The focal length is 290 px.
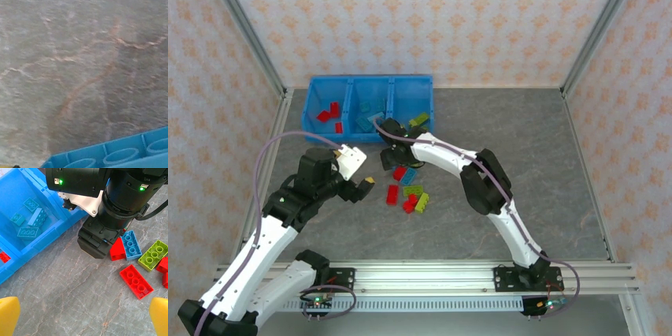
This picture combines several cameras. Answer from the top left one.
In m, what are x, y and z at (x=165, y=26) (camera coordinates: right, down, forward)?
(0.032, -0.023, 0.110)

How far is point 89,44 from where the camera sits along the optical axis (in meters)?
0.117

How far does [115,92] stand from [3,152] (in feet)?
0.181

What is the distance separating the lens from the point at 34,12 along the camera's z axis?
121 mm

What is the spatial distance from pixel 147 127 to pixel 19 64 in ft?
0.194

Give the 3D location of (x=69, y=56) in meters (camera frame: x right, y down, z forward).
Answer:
(-0.006, -0.012, 0.120)

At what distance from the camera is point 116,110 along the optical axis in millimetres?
117

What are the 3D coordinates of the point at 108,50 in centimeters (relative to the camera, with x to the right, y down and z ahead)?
(1.0, -1.4, 11.6)

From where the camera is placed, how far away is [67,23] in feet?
0.389

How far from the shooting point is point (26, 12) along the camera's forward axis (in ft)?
0.401

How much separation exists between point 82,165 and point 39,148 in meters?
0.030

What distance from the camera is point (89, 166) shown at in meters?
0.094

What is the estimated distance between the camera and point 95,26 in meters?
0.116

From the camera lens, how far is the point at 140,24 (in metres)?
0.112

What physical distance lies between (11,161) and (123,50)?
6.7 cm

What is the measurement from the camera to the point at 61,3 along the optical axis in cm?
11.8
